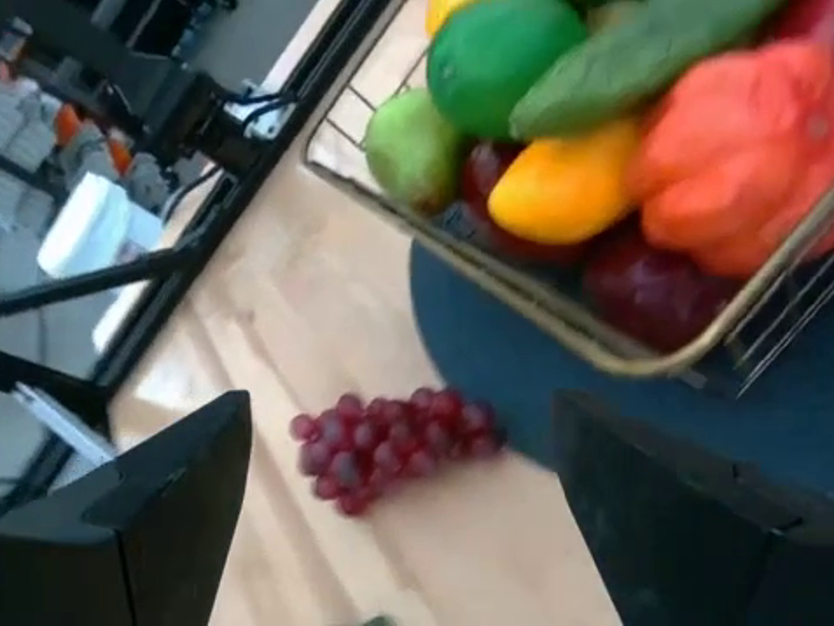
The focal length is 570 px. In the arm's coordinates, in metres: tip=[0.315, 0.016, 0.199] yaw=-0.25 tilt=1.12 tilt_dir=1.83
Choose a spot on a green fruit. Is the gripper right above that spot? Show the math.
Green fruit: pixel (413, 142)
Where the gripper would land: (724, 541)
Gap right in the picture ≈ -0.069 m
Gap up in the picture ≈ 0.216 m
Picture right, in the arm's axes = (cos(yaw), sin(yaw)) = (cos(-0.25), sin(-0.25)) = (0.969, -0.247)
Picture up, in the arm's axes = (-sin(yaw), cos(yaw)) = (0.247, 0.969)
Move = gap right · picture right + gap up · picture up = -0.069 · (0.969, -0.247) + 0.216 · (0.247, 0.969) = (-0.014, 0.226) m
New position = tip + move = (0.315, 0.016) + (-0.014, 0.226) = (0.301, 0.242) m
Distance to move = √((-0.014)² + 0.226²) = 0.226 m
Lined up (within 0.02 m)? 0.226 ≥ 0.02, so no
